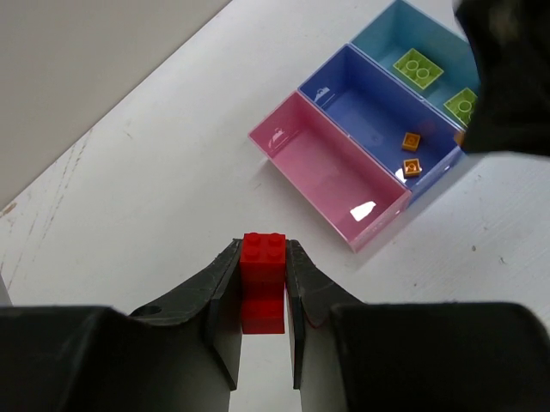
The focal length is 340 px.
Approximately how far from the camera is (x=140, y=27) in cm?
46.2

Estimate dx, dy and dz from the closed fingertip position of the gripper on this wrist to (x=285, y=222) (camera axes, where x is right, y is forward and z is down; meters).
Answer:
(0.016, 0.259, -0.002)

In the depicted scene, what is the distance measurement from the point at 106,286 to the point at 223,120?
0.280 metres

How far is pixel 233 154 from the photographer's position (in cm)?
45.1

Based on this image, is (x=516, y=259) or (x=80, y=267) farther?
(x=80, y=267)

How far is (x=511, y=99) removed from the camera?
0.153m

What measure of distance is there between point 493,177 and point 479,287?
0.388 feet

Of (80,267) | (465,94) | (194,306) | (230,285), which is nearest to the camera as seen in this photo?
(194,306)

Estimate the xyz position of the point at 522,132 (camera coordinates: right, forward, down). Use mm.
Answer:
(128, 174, -41)

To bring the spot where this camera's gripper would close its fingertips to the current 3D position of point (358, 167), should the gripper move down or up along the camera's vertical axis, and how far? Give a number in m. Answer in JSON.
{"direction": "up", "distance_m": 0.065}

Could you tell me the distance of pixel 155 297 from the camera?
17.02 inches

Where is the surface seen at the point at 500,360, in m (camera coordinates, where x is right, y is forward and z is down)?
(0.020, 0.030, 0.014)

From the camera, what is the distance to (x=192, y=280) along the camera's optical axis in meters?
0.097

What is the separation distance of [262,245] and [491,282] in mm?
308

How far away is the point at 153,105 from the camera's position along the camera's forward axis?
1.674 ft

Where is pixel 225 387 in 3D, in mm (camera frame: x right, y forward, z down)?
(-14, 87, 46)

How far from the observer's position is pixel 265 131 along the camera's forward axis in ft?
1.260

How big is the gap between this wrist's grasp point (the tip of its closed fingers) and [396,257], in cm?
25.6

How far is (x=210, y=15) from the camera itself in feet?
1.695

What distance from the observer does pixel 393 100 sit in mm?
369

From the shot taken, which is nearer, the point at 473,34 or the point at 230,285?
the point at 230,285

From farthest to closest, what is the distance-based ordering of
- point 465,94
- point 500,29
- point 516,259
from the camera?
point 465,94, point 516,259, point 500,29

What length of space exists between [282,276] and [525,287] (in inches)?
12.60

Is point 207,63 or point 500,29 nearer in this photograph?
point 500,29

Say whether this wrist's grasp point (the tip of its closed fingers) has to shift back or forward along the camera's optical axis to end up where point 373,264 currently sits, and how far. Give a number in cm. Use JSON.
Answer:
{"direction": "forward", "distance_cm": 22.0}

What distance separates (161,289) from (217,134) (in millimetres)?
221

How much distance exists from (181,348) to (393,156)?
38.0cm
